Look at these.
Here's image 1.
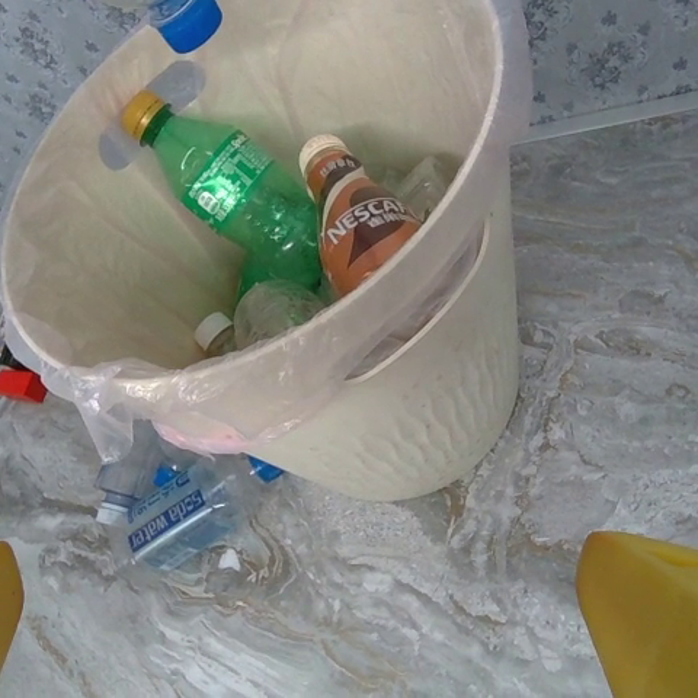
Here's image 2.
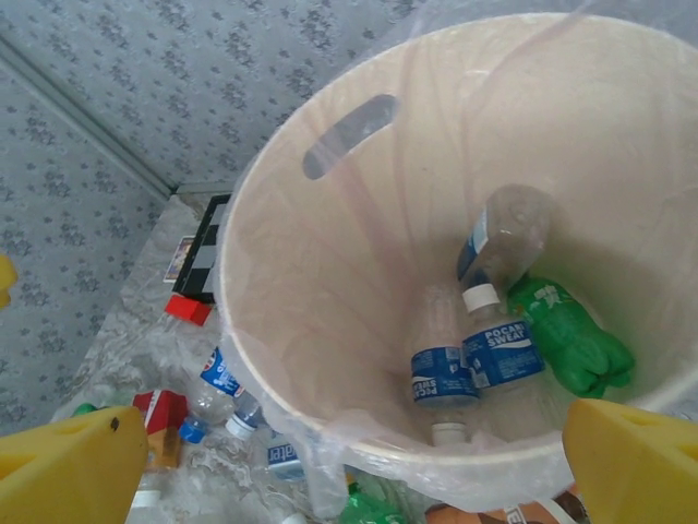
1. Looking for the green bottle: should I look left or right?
Right
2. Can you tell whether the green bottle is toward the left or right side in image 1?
Left
